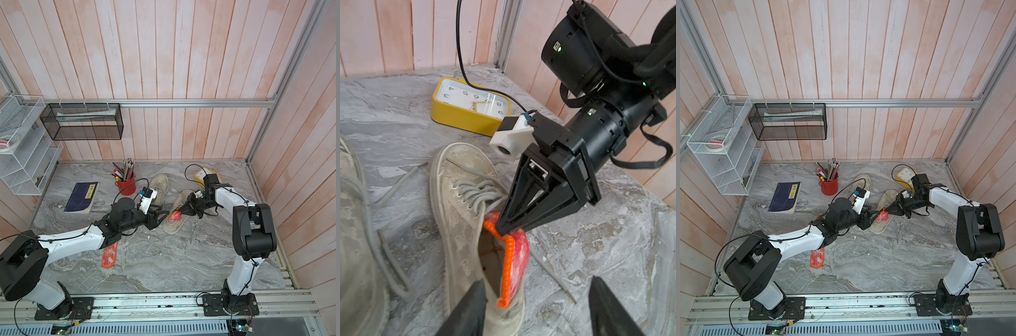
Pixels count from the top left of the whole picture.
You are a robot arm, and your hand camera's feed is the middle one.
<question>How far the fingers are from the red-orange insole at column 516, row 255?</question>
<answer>Around 4 inches</answer>
